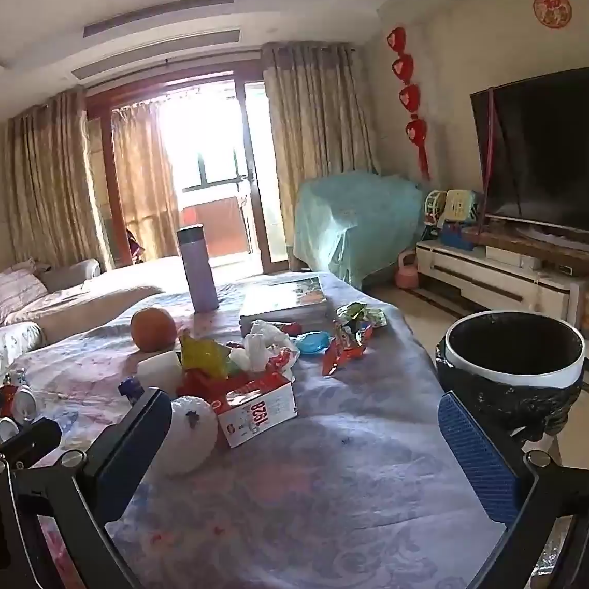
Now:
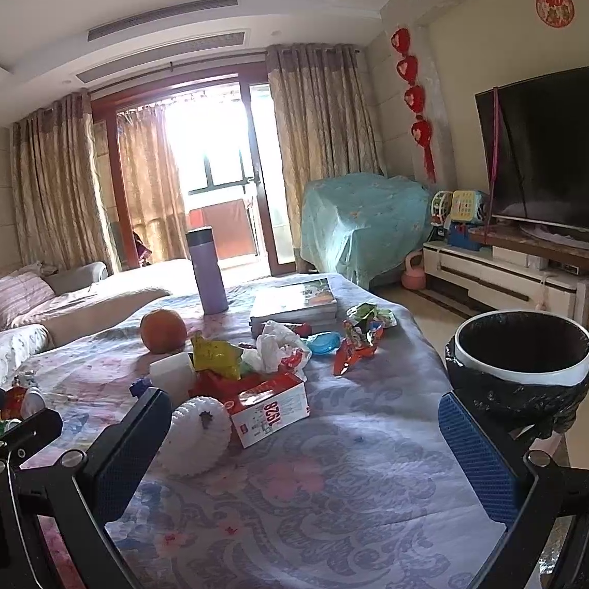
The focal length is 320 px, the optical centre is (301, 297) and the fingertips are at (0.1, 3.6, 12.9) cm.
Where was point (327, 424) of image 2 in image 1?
[315, 424]
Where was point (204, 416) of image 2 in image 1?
[190, 416]
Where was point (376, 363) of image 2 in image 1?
[366, 364]
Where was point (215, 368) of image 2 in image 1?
[203, 367]
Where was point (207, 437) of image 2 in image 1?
[194, 437]
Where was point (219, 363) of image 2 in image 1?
[207, 363]
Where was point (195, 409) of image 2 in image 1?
[180, 409]
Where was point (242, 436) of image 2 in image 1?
[229, 436]
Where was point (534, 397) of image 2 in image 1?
[526, 399]
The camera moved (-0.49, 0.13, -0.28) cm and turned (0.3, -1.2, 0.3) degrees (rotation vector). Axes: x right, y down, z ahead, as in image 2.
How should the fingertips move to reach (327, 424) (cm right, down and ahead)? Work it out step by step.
Same point in image 1: (315, 424)
Lens distortion: small
With the camera's turn undone = (315, 424) rotated by (-0.3, 1.2, -0.3) degrees = (322, 426)
Shift in x = 322 - 327 = -5 px, too small to triangulate
Estimated depth ~ 30.2 cm
Right of the camera ~ 2.6 cm
Down from the camera ~ 12.7 cm
Offset = (right, down, depth) - fingertips = (2.6, 12.7, 30.2) - (0.1, 3.6, 12.9) = (2.5, 9.1, 17.3) cm
Would closing now pinch that exact spot? no
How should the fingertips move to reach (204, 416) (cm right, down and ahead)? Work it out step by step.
Same point in image 1: (190, 416)
Lens distortion: too large to triangulate
Estimated depth ~ 25.8 cm
Right of the camera ~ -8.6 cm
Down from the camera ~ 10.5 cm
Offset = (right, down, depth) - fingertips = (-8.6, 10.5, 25.8) - (0.1, 3.6, 12.9) = (-8.7, 6.9, 12.9) cm
Would closing now pinch that exact spot? no
